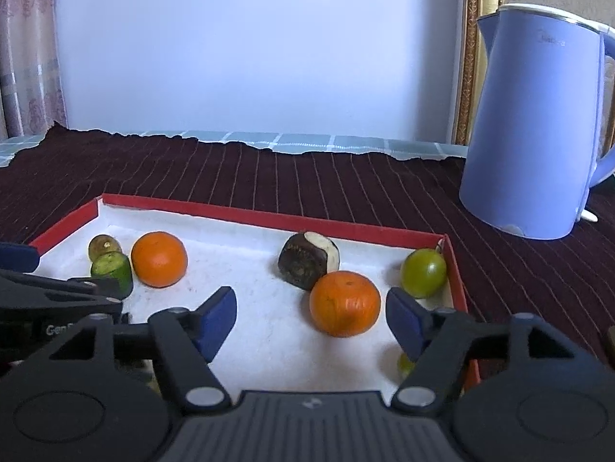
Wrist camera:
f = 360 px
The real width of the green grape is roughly 3 centimeters.
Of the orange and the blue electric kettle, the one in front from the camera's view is the orange.
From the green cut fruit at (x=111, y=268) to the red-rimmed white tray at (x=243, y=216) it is 11 centimeters.
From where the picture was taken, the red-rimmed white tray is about 29 centimeters away.
